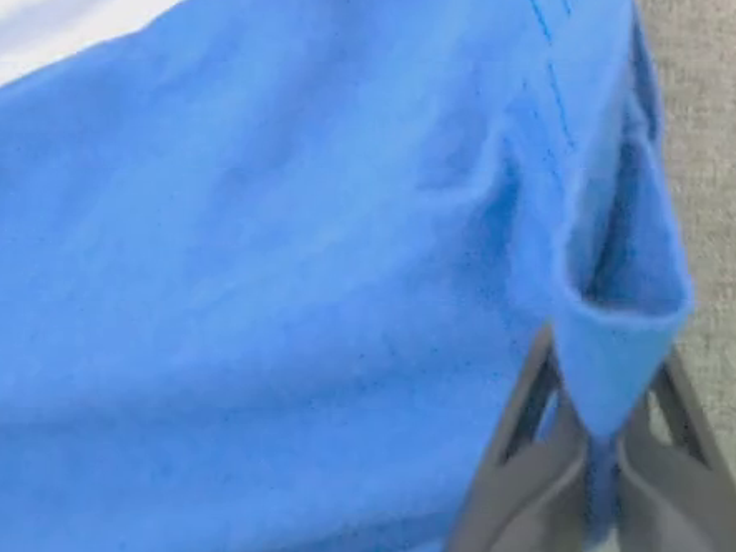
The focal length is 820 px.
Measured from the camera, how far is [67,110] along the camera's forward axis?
176 millimetres

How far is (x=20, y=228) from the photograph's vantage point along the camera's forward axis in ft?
0.56

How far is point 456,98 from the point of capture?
147 mm

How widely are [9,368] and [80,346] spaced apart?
1.3cm

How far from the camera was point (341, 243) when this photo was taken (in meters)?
0.14

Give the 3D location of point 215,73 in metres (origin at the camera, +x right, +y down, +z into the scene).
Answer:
(-0.028, -0.039, 0.169)

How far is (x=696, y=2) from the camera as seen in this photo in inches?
5.74

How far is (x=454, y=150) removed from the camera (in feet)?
0.47

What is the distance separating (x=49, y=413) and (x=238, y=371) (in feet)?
0.11

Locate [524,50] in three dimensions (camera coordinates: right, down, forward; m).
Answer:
(0.027, -0.040, 0.144)

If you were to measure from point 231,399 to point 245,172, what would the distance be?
0.137ft

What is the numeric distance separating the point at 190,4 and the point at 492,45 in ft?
0.21

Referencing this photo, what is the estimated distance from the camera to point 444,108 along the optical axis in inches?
5.77

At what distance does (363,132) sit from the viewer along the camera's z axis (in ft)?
0.50
